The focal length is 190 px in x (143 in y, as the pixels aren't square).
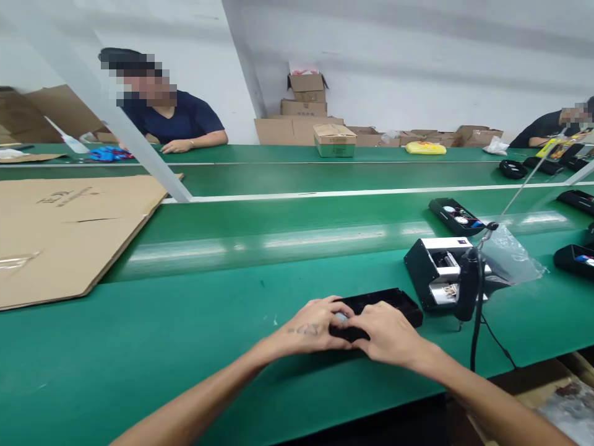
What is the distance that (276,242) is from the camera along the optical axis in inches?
26.16

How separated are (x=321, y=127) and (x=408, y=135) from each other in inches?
90.05

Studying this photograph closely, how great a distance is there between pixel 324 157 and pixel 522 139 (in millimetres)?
1935

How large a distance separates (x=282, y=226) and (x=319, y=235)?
0.145 metres

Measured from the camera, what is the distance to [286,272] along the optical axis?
0.558 meters

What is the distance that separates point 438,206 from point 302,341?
74.3cm

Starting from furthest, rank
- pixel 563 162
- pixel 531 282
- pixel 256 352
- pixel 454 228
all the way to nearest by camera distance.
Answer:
pixel 563 162
pixel 454 228
pixel 531 282
pixel 256 352

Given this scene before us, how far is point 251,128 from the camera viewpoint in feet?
7.797

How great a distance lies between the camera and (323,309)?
348 millimetres

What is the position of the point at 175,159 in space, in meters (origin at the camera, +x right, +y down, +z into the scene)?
(-0.678, -0.492, 1.408)

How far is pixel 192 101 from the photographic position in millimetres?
1365

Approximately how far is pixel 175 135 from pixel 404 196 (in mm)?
1487

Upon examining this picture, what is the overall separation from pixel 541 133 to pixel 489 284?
7.402 feet

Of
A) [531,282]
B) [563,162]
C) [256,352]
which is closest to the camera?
[256,352]

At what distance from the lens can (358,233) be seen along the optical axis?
64.0cm

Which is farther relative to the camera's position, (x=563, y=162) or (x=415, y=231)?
(x=563, y=162)

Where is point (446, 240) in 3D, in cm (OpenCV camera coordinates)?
(35.1, 5.7, 38.7)

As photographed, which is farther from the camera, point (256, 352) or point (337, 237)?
point (337, 237)

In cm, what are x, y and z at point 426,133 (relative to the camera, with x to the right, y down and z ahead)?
(210.7, -200.8, 277.8)

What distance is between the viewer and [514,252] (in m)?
0.293

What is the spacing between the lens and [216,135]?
140.9 centimetres

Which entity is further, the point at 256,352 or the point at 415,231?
the point at 415,231

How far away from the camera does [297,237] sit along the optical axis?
0.672 m
